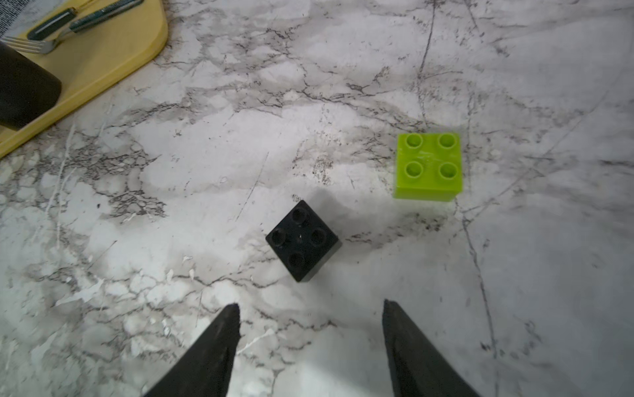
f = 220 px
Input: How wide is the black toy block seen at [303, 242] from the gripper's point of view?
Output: About 3.3 cm
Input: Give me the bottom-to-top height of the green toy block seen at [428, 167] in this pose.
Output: About 2.4 cm
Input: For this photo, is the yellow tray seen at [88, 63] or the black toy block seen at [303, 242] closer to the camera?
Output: The black toy block
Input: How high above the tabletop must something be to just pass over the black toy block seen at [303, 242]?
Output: About 2.4 cm
